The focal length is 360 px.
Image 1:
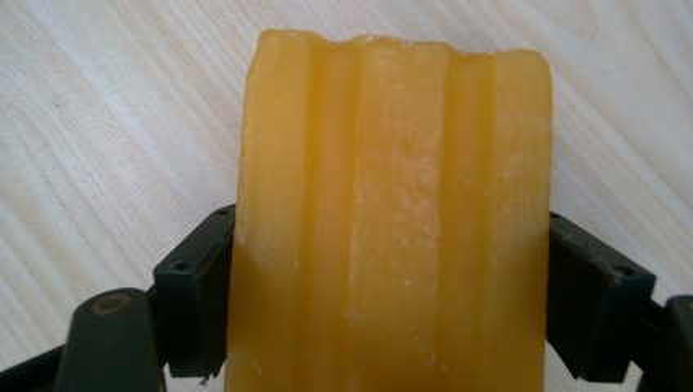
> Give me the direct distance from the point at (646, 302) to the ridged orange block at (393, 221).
Around 0.047 m
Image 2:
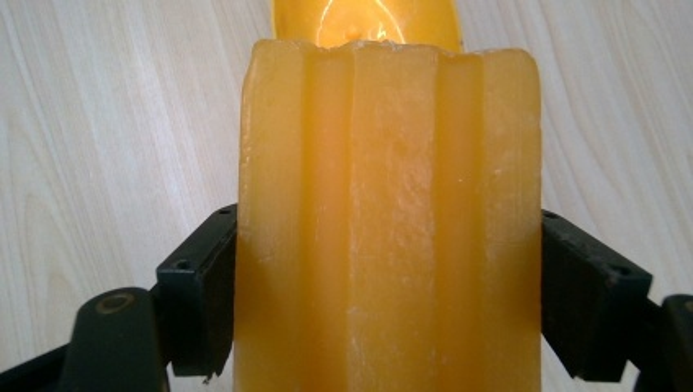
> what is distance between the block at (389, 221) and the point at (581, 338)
Around 0.044 m
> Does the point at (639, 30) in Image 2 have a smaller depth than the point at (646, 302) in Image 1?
No
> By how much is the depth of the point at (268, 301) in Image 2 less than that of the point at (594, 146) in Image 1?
0.042 m
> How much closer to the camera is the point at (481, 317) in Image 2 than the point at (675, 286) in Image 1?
0.042 m
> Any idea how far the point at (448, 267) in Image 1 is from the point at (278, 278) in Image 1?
Around 0.033 m
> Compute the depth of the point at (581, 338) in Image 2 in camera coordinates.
Around 0.069 m
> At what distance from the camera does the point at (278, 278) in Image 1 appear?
Around 0.069 m
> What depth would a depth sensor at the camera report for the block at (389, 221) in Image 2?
Around 0.072 m
